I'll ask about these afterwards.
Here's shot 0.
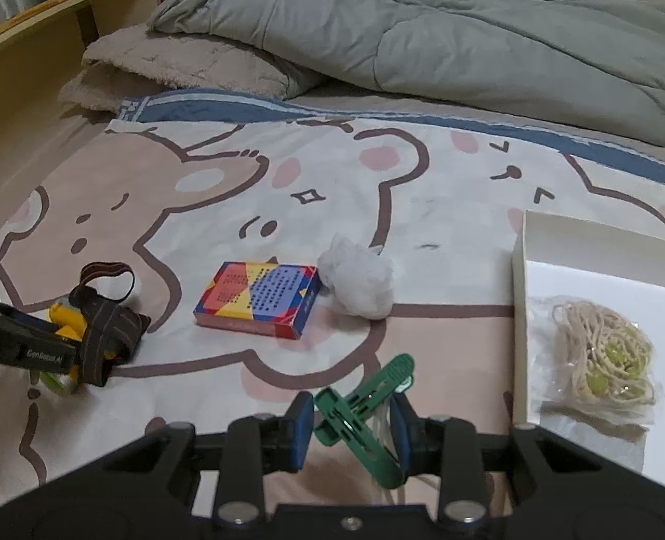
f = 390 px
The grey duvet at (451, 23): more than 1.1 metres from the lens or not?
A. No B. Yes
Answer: A
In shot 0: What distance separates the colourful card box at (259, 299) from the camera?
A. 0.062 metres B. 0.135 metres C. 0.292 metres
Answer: C
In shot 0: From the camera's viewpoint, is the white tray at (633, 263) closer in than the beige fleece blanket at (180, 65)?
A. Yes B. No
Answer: A
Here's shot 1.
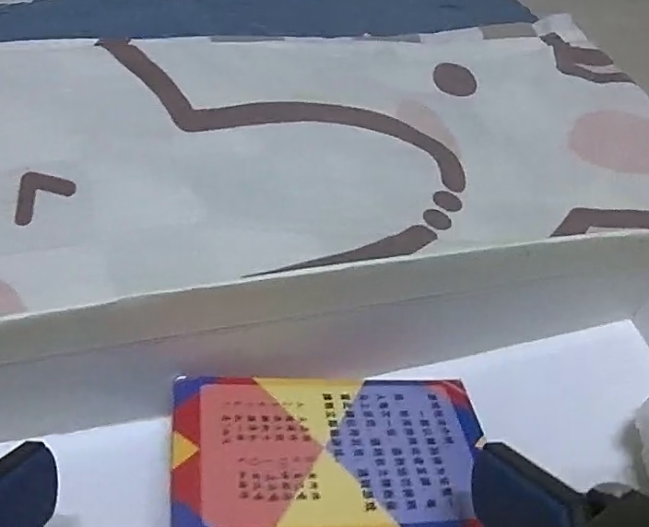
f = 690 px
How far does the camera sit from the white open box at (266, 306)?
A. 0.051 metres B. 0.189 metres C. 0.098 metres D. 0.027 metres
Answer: B
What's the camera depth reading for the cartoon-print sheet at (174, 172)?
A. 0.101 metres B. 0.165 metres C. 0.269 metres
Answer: C
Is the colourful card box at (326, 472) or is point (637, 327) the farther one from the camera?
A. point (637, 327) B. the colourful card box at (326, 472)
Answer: A
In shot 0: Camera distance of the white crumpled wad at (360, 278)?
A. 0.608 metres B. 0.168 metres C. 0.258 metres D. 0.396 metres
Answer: C
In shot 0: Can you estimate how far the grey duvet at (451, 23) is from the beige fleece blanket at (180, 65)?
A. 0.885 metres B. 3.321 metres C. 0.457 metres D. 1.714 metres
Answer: C
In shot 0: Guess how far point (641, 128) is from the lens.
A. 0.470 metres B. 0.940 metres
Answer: A
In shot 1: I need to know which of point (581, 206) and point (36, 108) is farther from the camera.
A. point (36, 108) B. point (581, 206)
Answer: B
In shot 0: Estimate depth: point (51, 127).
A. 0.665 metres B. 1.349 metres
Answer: A
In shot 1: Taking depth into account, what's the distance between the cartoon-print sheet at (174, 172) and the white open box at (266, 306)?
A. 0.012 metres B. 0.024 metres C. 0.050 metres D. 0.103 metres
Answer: D
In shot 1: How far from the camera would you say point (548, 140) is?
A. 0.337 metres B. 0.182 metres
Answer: A
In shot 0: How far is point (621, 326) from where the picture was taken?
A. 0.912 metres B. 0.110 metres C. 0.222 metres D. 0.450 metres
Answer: C
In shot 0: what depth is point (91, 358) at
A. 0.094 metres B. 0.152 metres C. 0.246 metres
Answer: C
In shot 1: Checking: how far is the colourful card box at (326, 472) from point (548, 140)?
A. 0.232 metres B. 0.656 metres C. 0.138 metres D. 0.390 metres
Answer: A
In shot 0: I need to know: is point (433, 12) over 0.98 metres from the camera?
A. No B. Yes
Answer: A
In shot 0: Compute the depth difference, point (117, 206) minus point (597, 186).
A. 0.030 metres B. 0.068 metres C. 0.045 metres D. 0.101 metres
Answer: B
